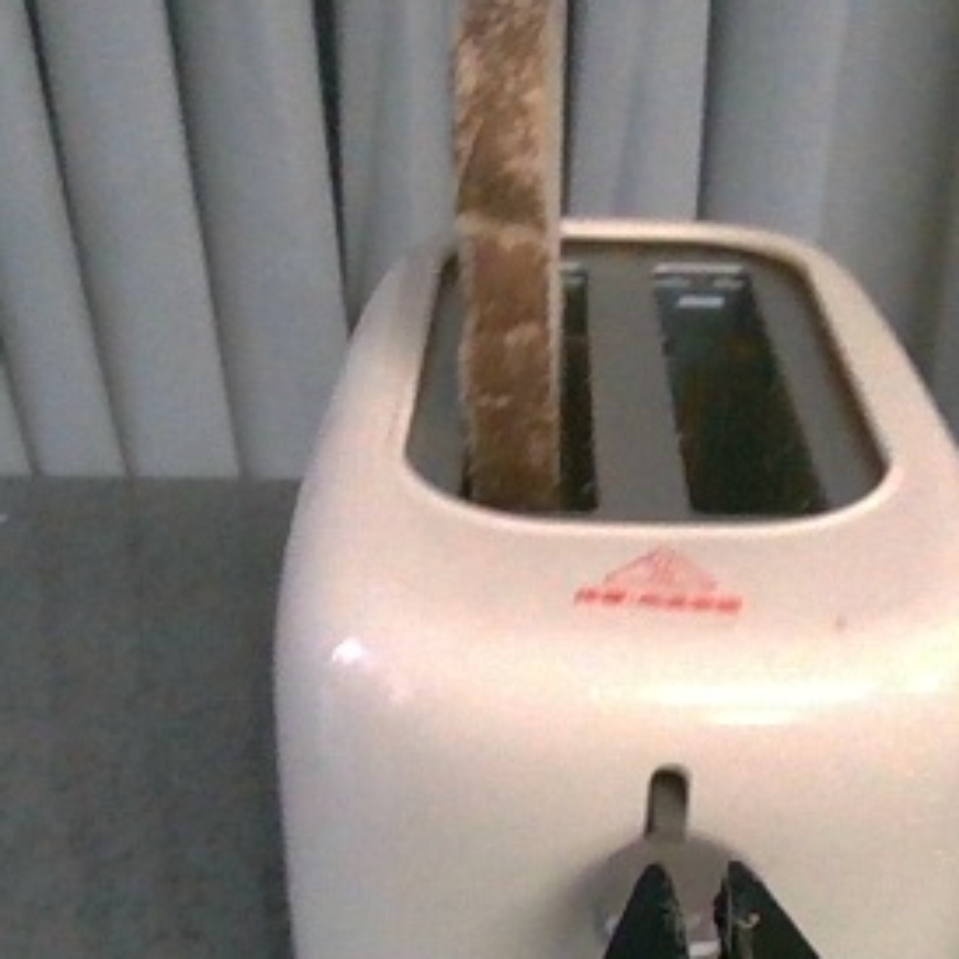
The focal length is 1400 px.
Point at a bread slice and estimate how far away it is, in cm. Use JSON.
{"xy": [512, 239], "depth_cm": 25.5}
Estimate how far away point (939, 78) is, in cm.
53.9
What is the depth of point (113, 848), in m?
0.399
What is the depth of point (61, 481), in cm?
59.4
